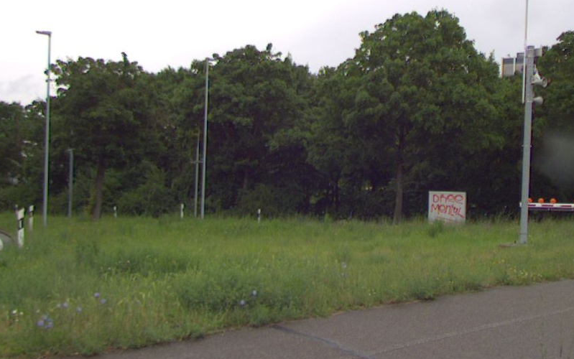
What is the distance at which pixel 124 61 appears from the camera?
35.7 meters

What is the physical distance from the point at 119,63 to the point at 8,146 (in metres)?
45.4

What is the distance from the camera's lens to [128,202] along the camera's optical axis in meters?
55.3

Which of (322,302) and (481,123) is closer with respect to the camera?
(322,302)

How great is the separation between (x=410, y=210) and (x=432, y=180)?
264 centimetres

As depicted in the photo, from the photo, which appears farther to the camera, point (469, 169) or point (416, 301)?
point (469, 169)

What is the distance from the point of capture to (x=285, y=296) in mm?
7469

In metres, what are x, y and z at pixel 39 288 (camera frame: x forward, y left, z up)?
(7.84, 2.72, -1.16)

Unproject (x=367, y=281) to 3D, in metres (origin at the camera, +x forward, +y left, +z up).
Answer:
(9.34, -1.06, -1.30)

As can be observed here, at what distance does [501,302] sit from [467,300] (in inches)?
15.4

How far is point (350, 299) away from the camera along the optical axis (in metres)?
8.01

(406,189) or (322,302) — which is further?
(406,189)

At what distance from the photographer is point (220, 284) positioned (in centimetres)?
728

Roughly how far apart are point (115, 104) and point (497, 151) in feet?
84.3

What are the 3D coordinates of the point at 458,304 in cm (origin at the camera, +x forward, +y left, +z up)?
(804, -195, -137)

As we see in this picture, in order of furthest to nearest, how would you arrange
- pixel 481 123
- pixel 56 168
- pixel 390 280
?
pixel 56 168 → pixel 481 123 → pixel 390 280

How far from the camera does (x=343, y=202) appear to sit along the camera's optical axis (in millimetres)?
55325

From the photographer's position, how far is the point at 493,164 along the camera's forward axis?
47034mm

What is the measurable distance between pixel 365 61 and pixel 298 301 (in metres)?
39.3

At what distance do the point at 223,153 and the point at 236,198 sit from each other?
639 centimetres

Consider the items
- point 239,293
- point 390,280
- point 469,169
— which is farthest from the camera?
point 469,169

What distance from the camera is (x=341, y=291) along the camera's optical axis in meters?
8.13

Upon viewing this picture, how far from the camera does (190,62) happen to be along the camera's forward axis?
51.0 m
